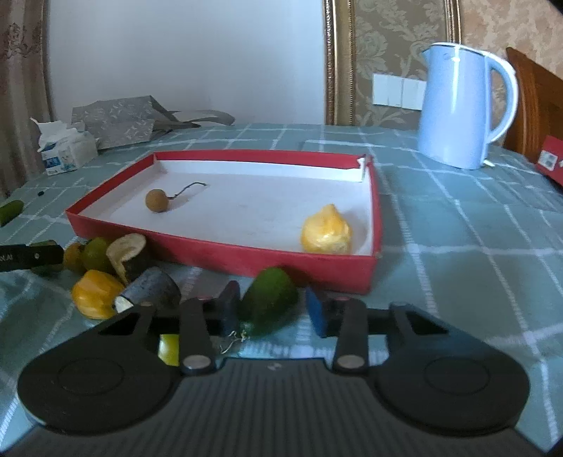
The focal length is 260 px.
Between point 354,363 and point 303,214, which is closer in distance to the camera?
point 354,363

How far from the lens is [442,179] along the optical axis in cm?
34.3

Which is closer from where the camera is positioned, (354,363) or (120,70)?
(354,363)

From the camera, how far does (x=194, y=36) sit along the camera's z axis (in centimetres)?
67.4

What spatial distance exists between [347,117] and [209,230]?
0.584 m

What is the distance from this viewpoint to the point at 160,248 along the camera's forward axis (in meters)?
0.199

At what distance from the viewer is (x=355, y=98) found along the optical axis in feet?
2.109

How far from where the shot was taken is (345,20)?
1.718ft

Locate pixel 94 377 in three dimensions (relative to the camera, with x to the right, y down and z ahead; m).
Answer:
(-0.041, 0.036, 0.042)

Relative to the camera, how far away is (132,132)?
55.5cm

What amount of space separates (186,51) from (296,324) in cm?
89.6

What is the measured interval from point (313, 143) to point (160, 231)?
33.2 cm

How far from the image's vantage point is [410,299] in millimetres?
165

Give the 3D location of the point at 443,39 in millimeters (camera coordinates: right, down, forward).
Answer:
(489, -527, 490)

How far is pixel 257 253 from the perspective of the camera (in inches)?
6.77

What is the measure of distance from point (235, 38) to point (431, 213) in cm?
76.5

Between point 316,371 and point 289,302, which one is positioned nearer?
point 316,371
